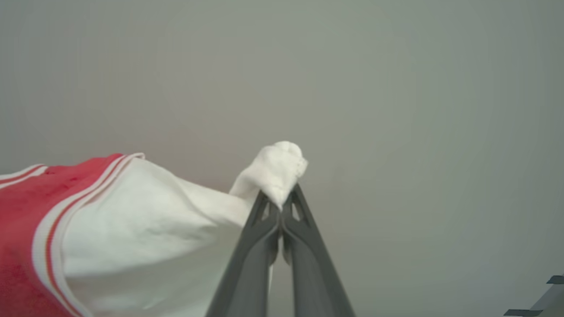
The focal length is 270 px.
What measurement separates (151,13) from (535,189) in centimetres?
47.7

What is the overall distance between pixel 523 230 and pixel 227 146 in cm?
42.0

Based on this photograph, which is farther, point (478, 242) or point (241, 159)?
point (478, 242)

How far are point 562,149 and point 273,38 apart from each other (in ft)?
1.157

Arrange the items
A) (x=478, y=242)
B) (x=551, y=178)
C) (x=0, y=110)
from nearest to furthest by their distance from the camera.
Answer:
(x=0, y=110) < (x=551, y=178) < (x=478, y=242)

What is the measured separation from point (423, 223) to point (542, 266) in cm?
22.6

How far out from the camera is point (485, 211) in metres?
0.351

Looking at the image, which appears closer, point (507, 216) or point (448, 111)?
point (448, 111)

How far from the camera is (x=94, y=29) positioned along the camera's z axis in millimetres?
230

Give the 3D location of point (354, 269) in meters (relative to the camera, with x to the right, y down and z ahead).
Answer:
(0.109, 0.167, 0.401)

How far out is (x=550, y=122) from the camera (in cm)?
29.0

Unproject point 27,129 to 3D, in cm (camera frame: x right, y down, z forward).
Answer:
(-28.3, -3.3, 27.6)

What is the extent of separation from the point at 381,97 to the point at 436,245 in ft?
0.801

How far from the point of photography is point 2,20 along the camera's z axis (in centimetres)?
22.1

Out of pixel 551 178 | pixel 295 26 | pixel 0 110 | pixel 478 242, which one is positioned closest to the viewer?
pixel 295 26

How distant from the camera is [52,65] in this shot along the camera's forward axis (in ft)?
0.799

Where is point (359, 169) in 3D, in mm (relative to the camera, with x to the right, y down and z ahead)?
(90, 13, 313)

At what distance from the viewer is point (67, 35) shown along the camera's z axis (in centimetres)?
23.1

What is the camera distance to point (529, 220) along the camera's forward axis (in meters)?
0.360

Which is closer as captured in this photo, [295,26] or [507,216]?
[295,26]

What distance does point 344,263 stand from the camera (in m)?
0.394

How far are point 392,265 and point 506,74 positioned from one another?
284 millimetres

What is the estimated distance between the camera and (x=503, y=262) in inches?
15.69
